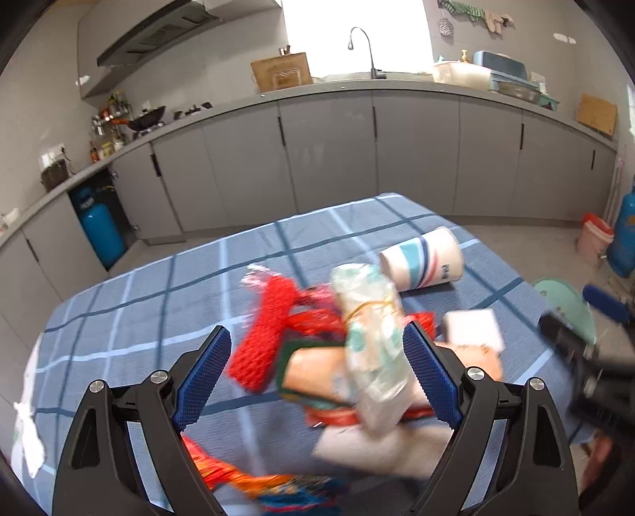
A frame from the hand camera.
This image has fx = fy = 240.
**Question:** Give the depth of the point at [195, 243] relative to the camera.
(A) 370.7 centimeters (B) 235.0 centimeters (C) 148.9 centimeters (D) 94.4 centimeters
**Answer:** (C)

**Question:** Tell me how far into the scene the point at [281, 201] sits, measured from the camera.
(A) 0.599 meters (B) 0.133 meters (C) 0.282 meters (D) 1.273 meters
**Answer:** (D)

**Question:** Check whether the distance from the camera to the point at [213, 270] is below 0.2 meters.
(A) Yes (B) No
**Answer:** (B)

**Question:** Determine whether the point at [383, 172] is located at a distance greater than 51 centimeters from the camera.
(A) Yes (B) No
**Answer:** (A)

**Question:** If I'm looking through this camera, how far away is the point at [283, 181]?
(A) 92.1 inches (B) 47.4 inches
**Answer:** (B)

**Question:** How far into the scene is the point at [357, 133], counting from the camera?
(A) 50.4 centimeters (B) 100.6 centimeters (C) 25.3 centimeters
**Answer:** (B)

